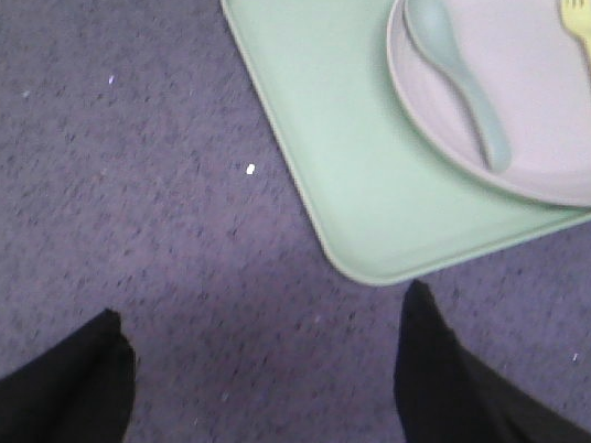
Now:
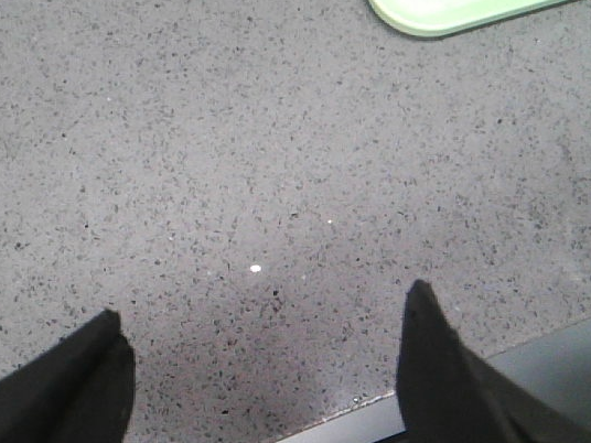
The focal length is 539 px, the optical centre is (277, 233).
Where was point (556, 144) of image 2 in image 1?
hidden
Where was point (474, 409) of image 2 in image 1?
on the gripper
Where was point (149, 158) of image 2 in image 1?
hidden
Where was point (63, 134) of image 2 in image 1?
hidden
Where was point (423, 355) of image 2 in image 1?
on the gripper
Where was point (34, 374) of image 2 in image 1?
on the gripper
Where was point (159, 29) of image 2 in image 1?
[128, 278]
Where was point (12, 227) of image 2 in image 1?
out of view
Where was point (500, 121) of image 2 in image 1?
hidden
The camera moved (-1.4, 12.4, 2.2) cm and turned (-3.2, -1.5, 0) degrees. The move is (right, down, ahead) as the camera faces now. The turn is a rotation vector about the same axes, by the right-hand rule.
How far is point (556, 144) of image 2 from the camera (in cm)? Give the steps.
In image 1: hidden, so can't triangulate
Depth by eye ≈ 29.1 cm
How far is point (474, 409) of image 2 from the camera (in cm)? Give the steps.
In image 1: it moves with the camera, so can't triangulate
Depth by eye ≈ 8.3 cm
